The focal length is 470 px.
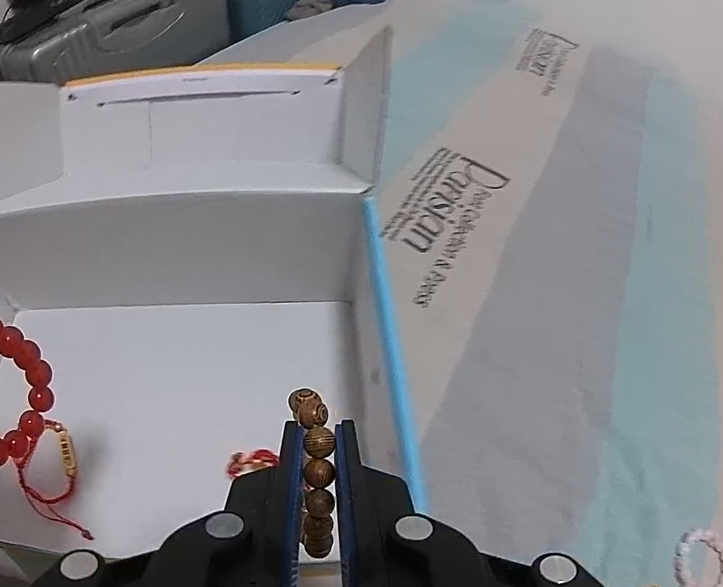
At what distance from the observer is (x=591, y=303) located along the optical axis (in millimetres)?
443

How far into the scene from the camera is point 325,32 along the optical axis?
2.643 ft

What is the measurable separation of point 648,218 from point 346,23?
2.246 ft

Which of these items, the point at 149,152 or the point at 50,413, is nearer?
the point at 50,413

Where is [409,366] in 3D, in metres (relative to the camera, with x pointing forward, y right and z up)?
(0.372, 0.039, -0.058)

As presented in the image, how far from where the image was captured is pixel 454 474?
31.9cm

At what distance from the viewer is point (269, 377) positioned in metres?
0.351

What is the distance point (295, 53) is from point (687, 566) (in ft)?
2.901

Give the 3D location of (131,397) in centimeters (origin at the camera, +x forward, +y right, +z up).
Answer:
(32.6, -17.9, -8.0)

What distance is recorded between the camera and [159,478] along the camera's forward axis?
0.290m

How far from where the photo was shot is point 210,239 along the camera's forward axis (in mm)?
333

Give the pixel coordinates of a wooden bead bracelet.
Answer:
(317, 473)

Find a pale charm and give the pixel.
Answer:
(67,449)

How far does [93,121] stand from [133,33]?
0.298 m

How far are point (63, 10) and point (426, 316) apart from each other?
75.7 centimetres

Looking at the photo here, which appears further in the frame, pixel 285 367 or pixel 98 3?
pixel 98 3

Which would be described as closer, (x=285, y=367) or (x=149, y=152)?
(x=285, y=367)

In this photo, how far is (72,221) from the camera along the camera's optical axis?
0.974 feet

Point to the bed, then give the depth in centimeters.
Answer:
[613, 360], 40.0 centimeters

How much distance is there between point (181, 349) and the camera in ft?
1.175
